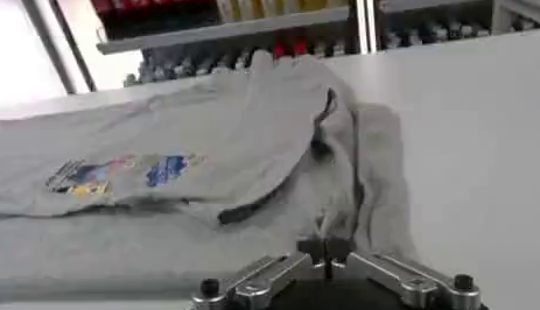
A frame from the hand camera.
> Estimate depth: pixel (280, 39). Report lengths in m. Roughly is fine. Digits only.
1.5
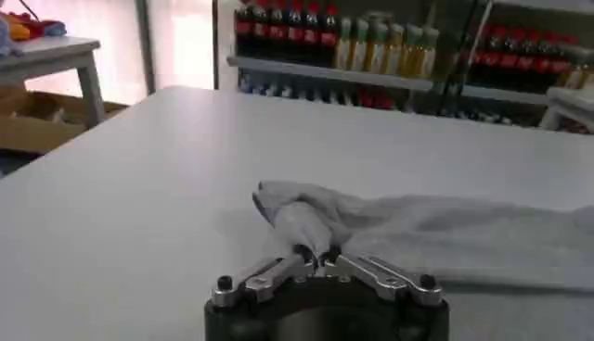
> Estimate depth: pixel (447, 24). Report lengths in m. Roughly is fine. Digits only.
1.2
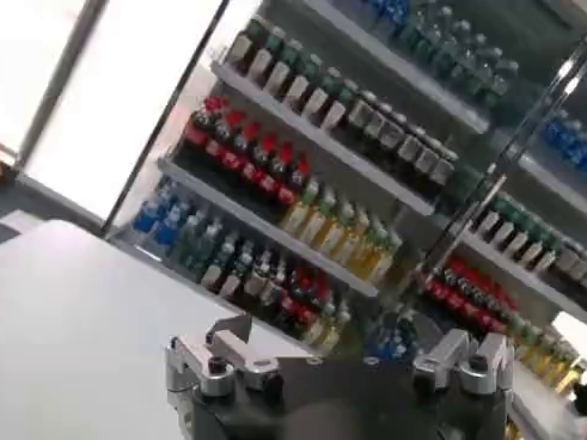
> Estimate depth: pixel (214, 73). Report lengths in m. Roughly is fine. Digits only.
1.3
